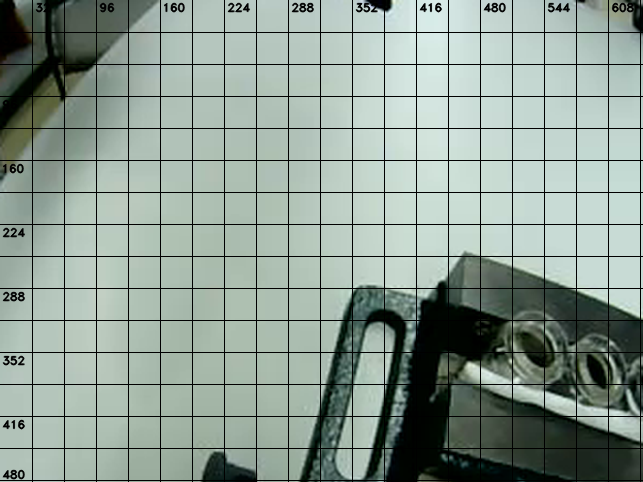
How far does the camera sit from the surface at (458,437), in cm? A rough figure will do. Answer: 10 centimeters
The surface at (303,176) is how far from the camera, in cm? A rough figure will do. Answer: 20 centimeters
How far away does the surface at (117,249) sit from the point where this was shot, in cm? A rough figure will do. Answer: 17 centimeters
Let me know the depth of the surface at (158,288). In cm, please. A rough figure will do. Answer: 16 centimeters
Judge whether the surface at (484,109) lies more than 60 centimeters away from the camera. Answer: Nope
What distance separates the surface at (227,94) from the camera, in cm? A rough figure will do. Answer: 24 centimeters
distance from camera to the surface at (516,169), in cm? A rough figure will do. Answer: 23 centimeters
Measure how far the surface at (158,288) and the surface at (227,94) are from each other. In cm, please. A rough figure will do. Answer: 12 centimeters
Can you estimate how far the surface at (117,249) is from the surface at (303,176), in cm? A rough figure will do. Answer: 9 centimeters
